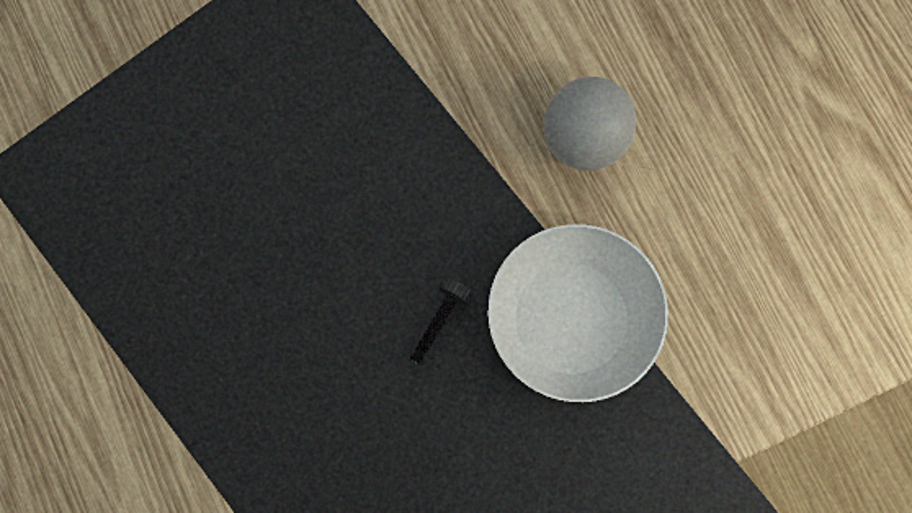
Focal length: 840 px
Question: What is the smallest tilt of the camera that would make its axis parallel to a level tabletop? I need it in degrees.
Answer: 77°

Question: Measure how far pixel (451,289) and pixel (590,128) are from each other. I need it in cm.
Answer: 14.8 centimeters

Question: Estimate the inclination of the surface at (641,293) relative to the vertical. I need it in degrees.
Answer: 39°

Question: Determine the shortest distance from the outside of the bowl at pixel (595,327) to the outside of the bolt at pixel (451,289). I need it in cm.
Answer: 1.9 centimeters

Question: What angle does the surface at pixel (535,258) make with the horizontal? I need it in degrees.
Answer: 49°

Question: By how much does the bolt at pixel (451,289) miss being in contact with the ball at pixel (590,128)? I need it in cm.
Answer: 11.5 centimeters

